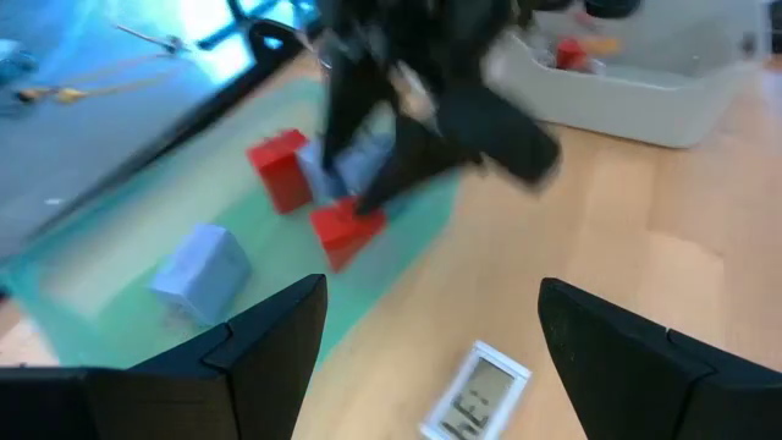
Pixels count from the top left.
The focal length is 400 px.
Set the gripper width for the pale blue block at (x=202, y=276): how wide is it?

Around 5.1 centimetres

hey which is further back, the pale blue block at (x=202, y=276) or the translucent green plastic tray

The translucent green plastic tray

